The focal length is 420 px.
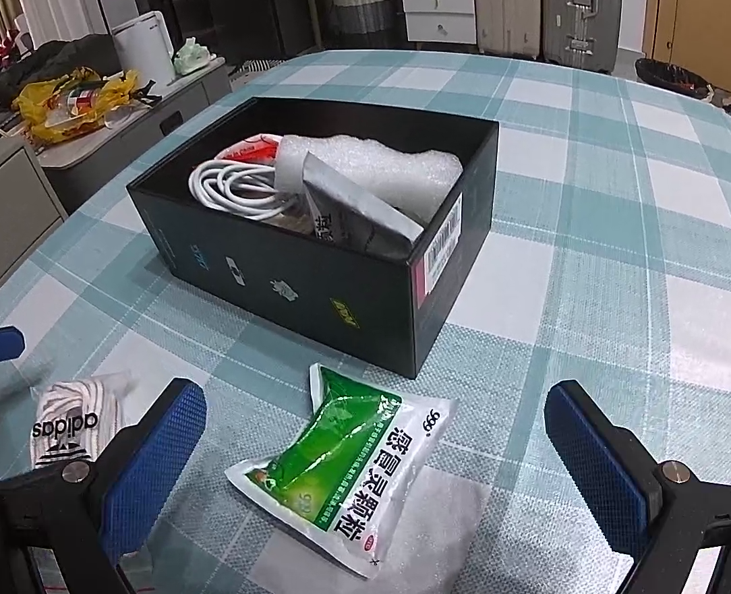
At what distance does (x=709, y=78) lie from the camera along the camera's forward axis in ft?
4.647

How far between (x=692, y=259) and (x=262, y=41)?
243.2 cm

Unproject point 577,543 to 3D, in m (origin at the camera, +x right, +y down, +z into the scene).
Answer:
(0.082, 0.099, 0.126)

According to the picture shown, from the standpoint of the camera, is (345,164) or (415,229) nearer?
(415,229)

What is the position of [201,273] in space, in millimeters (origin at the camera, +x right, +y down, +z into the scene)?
(-94, -13, 226)

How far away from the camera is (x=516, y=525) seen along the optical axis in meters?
0.137

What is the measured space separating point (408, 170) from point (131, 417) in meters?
0.189

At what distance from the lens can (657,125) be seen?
33.0 cm

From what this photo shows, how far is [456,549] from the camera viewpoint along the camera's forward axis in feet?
0.443

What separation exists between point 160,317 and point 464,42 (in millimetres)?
1921

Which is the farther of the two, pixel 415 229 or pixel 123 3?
pixel 123 3

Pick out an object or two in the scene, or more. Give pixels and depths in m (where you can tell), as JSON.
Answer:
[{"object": "green packet", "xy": [350, 467], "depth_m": 0.151}, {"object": "thin white foam sheet", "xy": [424, 558], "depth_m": 0.134}, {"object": "coiled white cable", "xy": [239, 191]}, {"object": "white foam wrap", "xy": [377, 170], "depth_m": 0.182}, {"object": "silver pouch", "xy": [357, 214], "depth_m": 0.153}]

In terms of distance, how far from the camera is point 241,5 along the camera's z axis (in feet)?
6.070

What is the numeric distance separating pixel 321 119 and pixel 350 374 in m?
0.162

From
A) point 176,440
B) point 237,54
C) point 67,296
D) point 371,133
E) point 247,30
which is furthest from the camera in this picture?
point 237,54

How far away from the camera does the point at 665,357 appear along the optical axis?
0.171 m

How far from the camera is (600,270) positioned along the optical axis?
0.216m

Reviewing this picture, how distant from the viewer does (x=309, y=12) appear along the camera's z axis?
1950 millimetres
